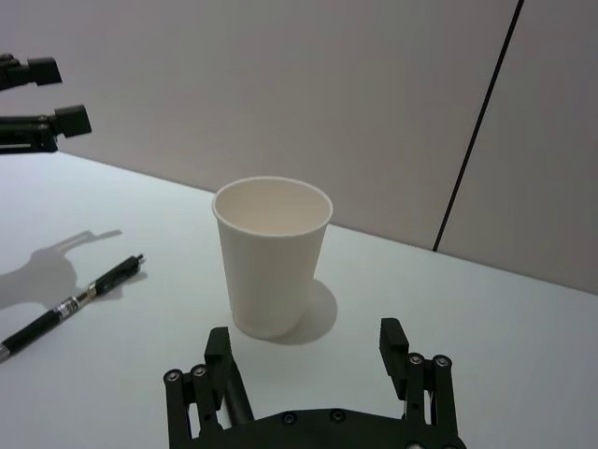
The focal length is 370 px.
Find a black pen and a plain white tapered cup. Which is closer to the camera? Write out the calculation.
Black pen: at (74, 301), depth ≈ 31.4 cm
Plain white tapered cup: at (272, 255), depth ≈ 24.7 cm
Compare the depths: 24.7 < 31.4
Closer to the camera: plain white tapered cup
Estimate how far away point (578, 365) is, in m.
0.309
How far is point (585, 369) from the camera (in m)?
0.306
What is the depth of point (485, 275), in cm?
41.0
